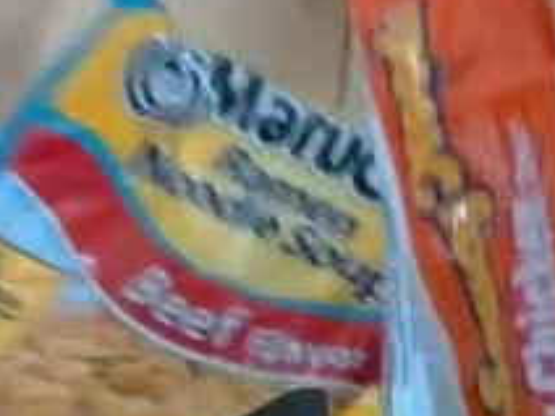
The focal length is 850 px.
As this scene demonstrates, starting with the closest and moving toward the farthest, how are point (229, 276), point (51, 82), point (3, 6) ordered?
point (229, 276) < point (51, 82) < point (3, 6)

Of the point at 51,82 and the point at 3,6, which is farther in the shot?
the point at 3,6

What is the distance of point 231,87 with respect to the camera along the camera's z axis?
0.711 ft

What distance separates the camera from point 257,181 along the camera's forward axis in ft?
0.68

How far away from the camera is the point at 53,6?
27.7cm

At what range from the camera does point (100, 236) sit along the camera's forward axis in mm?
207

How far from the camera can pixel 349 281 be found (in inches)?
7.67

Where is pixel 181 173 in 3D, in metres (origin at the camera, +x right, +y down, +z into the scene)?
(-0.021, -0.007, 0.210)

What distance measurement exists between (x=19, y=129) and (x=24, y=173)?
0.01 metres

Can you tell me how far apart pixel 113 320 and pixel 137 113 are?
0.168 feet

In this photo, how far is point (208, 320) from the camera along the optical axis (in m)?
0.20

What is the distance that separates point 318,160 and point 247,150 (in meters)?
0.02

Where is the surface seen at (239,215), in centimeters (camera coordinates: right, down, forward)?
(-0.8, 0.2, 20.5)

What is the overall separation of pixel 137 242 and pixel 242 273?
0.96 inches

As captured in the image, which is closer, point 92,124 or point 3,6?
point 92,124

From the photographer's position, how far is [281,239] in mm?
201

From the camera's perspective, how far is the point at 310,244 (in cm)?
19.9

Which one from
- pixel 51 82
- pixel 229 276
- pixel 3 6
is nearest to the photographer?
pixel 229 276

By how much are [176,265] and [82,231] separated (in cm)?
2.3

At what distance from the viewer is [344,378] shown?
0.19 meters

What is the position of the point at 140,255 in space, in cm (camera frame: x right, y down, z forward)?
(-2.9, 1.1, 20.3)

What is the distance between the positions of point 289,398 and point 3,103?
0.18 metres
